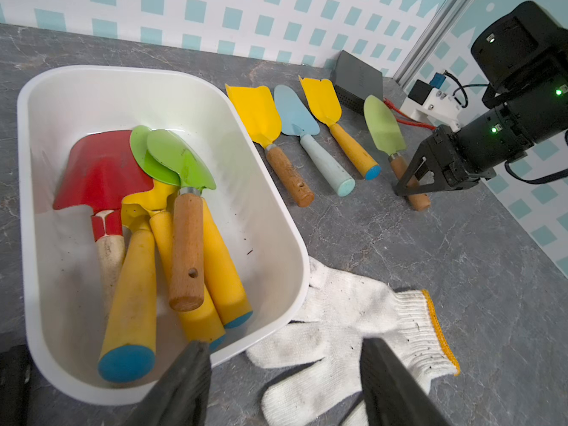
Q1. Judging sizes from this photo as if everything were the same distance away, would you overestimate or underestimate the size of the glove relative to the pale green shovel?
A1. Overestimate

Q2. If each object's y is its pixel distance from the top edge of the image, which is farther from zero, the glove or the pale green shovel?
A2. The glove

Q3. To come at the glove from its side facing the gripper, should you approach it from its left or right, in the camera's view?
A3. Left

